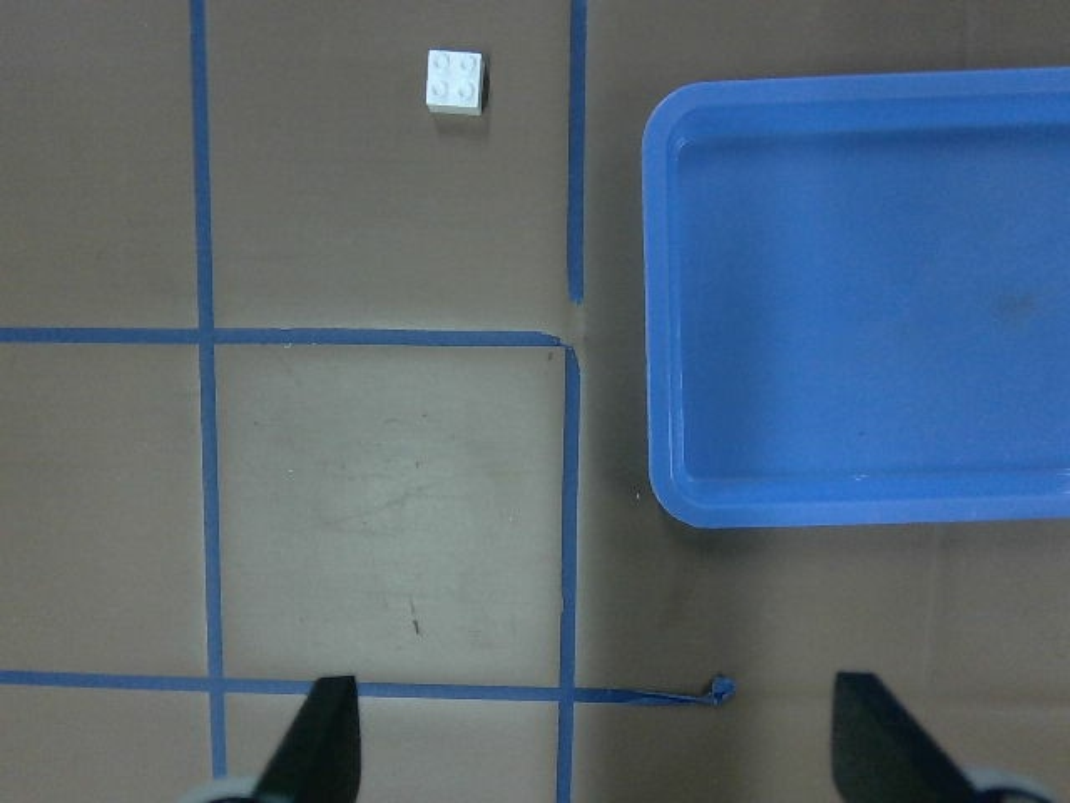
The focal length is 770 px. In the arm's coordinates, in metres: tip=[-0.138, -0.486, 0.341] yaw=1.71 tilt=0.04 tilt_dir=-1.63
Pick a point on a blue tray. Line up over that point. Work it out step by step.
Blue tray: at (860, 233)
Going straight down, the gripper lands at: (578, 440)
Error right in the image ≈ 0.177 m
Error up in the image ≈ 0.129 m
Image right, in the arm's axes = (cos(yaw), sin(yaw)) = (cos(1.71), sin(1.71)) = (-0.139, 0.990)
Image up, in the arm's axes = (-sin(yaw), cos(yaw)) = (-0.990, -0.139)
Move = error right × image right + error up × image up = 0.177 × (-0.139, 0.990) + 0.129 × (-0.990, -0.139) = (-0.152, 0.157) m
Goal = tip + move = (-0.138, -0.486) + (-0.152, 0.157) = (-0.290, -0.329) m
Distance to move = √((-0.152)² + 0.157²) = 0.219 m
Lined up to begin with (within 0.02 m)? 0.219 ≥ 0.02, so no
